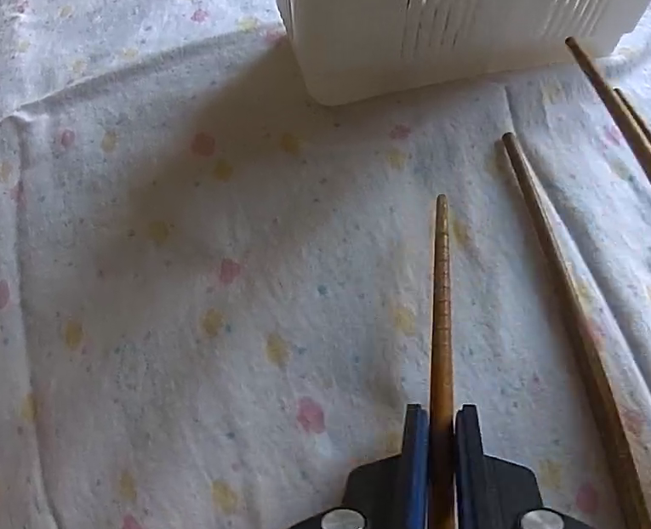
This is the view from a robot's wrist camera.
Of the surface at (x=418, y=495) and the surface at (x=36, y=336), the camera is closer to the surface at (x=418, y=495).
As far as I can tell, the surface at (x=208, y=181) is 6.5 in from the camera.
The picture puts the surface at (x=642, y=397) at a depth of 5.2 in.
Of the surface at (x=123, y=433) and the surface at (x=608, y=133), the more distant from the viewpoint is the surface at (x=608, y=133).
